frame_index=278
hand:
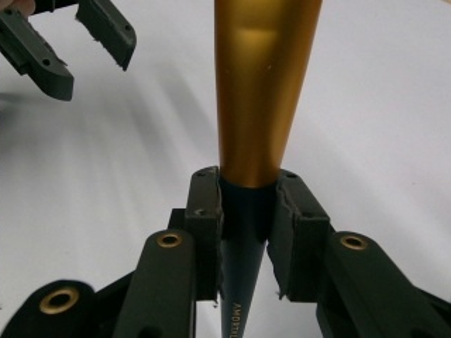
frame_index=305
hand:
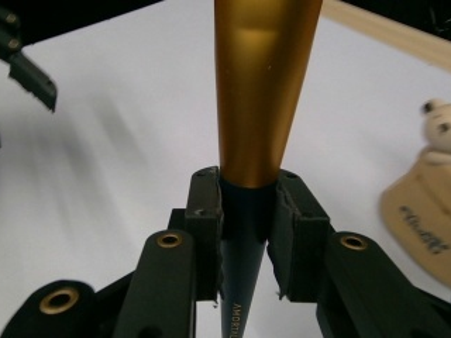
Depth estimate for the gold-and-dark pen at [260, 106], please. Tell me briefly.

I'd say 0.069 m.

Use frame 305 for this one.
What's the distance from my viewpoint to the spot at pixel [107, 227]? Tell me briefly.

Around 0.246 m.

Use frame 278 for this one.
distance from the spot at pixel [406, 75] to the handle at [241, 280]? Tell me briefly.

The distance is about 0.274 m.

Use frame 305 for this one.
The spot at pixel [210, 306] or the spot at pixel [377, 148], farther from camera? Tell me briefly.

The spot at pixel [377, 148].

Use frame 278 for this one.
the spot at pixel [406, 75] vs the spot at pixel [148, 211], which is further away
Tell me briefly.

The spot at pixel [406, 75] is further away.

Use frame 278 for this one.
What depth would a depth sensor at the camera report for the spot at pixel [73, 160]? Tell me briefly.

Maybe 0.252 m.

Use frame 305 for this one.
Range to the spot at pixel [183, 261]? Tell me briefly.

Looks like 0.061 m.

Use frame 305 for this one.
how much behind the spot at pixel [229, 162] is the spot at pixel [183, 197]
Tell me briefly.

Looks like 0.174 m.

